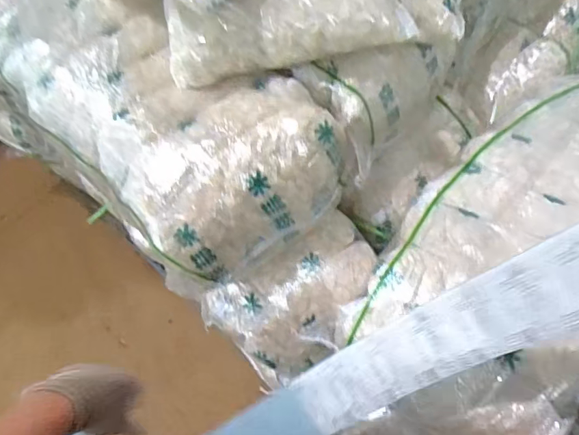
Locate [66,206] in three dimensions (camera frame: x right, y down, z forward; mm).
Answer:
(-726, -23, 1563)

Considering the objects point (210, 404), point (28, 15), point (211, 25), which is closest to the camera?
point (211, 25)

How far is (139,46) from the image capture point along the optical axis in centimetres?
65.9

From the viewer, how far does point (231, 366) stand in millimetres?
1344

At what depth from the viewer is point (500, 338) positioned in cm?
36.9

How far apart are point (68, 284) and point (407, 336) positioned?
1.398m

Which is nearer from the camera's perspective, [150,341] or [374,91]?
[374,91]

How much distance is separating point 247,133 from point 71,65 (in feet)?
0.847

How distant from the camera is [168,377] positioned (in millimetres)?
1315

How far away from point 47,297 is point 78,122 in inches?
42.97

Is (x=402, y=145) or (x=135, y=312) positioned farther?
(x=135, y=312)

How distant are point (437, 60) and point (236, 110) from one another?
0.328 m

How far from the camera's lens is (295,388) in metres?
0.462

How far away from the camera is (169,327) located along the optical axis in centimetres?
136.4

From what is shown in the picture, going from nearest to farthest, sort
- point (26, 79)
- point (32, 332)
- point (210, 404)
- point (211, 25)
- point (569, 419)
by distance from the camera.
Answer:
point (569, 419)
point (211, 25)
point (26, 79)
point (210, 404)
point (32, 332)

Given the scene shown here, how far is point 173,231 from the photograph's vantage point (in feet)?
1.881

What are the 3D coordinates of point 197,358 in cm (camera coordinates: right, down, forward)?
(-27.4, 42.6, 134.0)

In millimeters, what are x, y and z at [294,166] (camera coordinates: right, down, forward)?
(8, -60, 585)

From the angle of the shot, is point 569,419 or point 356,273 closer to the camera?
point 569,419

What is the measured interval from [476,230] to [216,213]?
12.88 inches

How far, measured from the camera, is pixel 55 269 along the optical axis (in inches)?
60.34

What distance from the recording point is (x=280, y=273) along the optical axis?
27.73 inches

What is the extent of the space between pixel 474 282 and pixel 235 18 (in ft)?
1.389
